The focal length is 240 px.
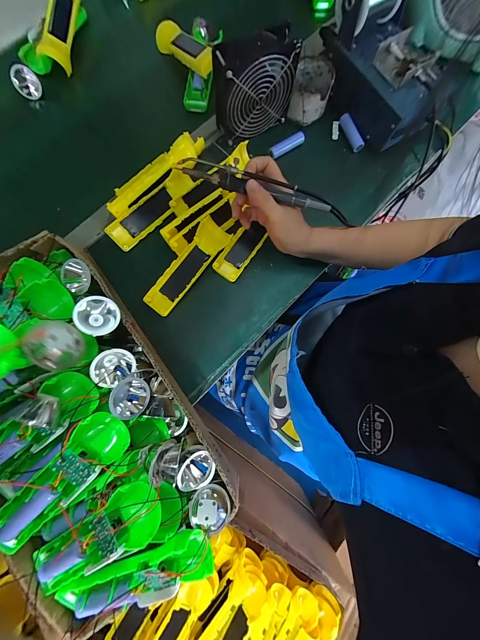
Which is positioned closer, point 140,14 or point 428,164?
point 428,164

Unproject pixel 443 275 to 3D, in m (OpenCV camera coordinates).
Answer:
(0.166, -0.036, 0.199)

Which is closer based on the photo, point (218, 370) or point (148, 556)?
point (148, 556)

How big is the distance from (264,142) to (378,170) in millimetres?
215

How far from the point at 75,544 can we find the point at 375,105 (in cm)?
68.1

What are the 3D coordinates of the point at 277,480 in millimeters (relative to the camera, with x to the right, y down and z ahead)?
(121, 519, 789)

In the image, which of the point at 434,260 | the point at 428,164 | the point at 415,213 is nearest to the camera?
the point at 434,260

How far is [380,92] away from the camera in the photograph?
0.374 metres

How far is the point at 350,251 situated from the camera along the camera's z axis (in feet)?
1.169

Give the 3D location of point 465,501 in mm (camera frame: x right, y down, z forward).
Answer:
(115, 93, 125)

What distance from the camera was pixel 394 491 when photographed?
0.148m

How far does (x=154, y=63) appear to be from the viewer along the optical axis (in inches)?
19.62

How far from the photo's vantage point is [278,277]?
0.398m

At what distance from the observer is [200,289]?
38.4 cm

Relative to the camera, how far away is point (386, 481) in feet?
0.506

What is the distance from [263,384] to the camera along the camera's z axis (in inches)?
18.53

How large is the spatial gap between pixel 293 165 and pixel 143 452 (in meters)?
0.503

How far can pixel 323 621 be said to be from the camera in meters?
0.425

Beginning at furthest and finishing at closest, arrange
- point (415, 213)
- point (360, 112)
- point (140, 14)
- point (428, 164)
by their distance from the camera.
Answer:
point (415, 213) > point (140, 14) > point (428, 164) > point (360, 112)

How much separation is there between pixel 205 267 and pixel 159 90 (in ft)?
1.549

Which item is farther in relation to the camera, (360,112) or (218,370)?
(360,112)

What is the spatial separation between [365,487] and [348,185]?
500 millimetres
